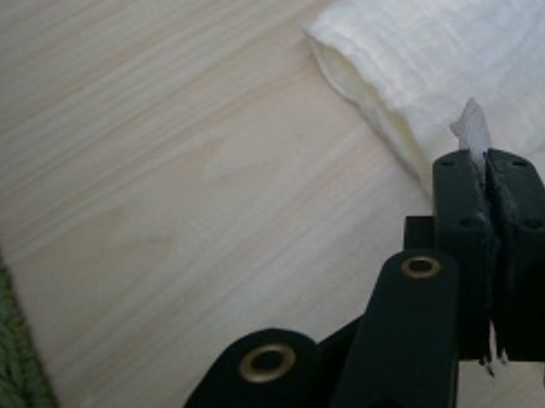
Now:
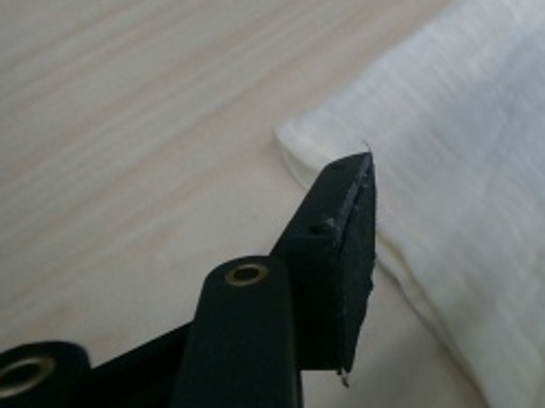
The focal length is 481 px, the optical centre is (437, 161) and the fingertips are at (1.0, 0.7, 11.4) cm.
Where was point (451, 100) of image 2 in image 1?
[476, 0]
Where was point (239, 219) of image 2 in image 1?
[284, 137]
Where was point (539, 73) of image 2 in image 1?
out of view
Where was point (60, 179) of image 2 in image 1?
[118, 94]
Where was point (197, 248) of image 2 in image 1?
[243, 162]
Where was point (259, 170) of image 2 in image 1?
[302, 87]
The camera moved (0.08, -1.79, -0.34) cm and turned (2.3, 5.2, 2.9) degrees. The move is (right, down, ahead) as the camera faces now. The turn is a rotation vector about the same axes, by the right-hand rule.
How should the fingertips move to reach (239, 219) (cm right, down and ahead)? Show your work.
Same point in image 1: (284, 137)
Lens distortion: small
Without the rotation = (284, 137) rotated by (-2.3, -5.2, -2.9) degrees = (234, 165)
Disparity in y = 165 - 219 = -54 px
Pixels from centre = 165 - 161 = 4 px
Depth = (focal length * move down - pixels from centre * move ahead) / disparity = (481 * (-1.79) - 4 * (-0.34)) / (-54) = (-860.99 - (-1.36)) / (-54) = -859.63 / (-54) = 15.9 cm
Right of the camera = (x - centre x) * depth / focal length = (239 - 437) * 15.9 / 481 = -6.5 cm
Down from the camera = (y - centre y) * depth / focal length = (219 - 161) * 15.9 / 481 = 1.9 cm
Offset = (right, down, depth) - fingertips = (-6.5, 1.9, 15.9) - (1.0, 0.7, 11.4) = (-7.5, 1.2, 4.5) cm
Between the fingers? no
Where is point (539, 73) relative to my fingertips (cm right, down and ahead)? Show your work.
Same point in image 1: out of view, so can't triangulate
Depth by eye ≈ 19.3 cm
Right of the camera = (x - centre x) * depth / focal length = (539 - 437) * 19.3 / 481 = 4.1 cm
Down from the camera = (y - centre y) * depth / focal length = (73 - 161) * 19.3 / 481 = -3.5 cm
Offset = (right, down, depth) - fingertips = (4.1, -3.5, 19.3) - (1.0, 0.7, 11.4) = (3.1, -4.2, 7.9) cm
Between the fingers? no
